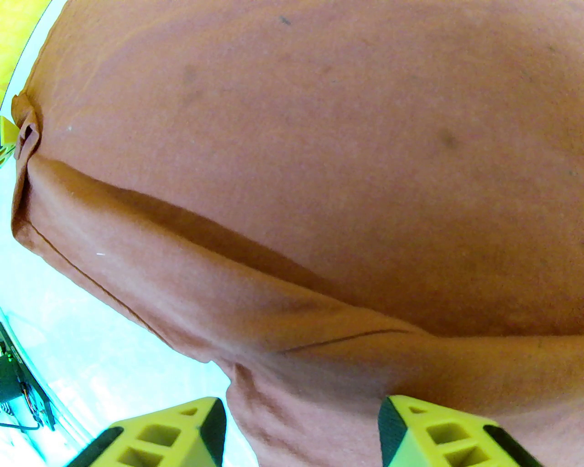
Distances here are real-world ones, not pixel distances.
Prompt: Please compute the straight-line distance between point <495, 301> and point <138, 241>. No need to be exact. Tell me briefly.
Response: About 155 mm apart.

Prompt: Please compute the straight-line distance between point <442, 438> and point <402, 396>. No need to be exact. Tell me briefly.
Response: About 21 mm apart.

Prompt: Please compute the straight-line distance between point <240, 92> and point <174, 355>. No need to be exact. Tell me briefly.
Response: About 130 mm apart.

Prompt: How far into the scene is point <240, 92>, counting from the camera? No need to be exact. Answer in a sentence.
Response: I'd estimate 117 mm.

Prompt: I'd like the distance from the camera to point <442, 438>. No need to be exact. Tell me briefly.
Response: Somewhere near 67 mm.

